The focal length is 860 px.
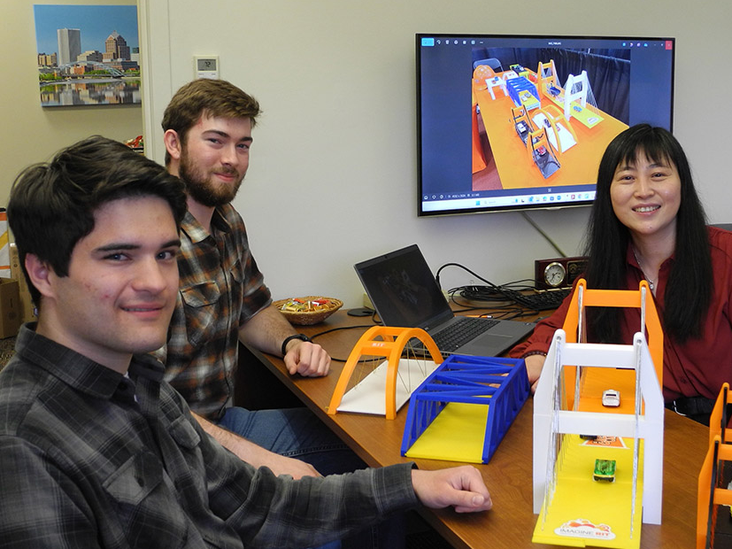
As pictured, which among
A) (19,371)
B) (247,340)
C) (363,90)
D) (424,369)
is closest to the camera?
(19,371)

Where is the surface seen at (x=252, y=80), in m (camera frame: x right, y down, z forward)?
(-0.34, -0.58, 2.60)

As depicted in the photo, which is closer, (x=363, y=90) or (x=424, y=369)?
(x=424, y=369)

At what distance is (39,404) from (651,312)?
101 centimetres

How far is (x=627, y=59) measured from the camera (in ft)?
9.46

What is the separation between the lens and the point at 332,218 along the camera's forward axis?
2.76 meters

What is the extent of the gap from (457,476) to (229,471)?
0.36 meters

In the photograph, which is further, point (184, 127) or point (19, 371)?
point (184, 127)

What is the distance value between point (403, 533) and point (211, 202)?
3.00 feet

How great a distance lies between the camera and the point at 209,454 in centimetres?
133

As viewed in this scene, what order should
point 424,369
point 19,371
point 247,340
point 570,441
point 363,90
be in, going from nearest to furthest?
point 19,371 → point 570,441 → point 424,369 → point 247,340 → point 363,90

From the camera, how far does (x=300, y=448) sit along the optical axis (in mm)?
2132

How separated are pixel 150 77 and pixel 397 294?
0.95 m

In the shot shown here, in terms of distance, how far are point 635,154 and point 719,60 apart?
1.43 m

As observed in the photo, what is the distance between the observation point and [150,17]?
97.1 inches

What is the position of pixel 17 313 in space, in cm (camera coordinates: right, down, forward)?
(-208, 24, 520)

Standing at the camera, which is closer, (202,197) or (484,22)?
(202,197)

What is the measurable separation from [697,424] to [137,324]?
3.46ft

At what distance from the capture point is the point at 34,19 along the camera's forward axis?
17.2 ft

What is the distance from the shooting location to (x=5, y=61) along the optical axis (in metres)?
5.22

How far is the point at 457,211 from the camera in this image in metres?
2.80

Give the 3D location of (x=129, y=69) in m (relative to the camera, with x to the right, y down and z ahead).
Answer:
(-1.47, -1.28, 5.42)

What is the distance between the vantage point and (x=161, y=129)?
2551 mm
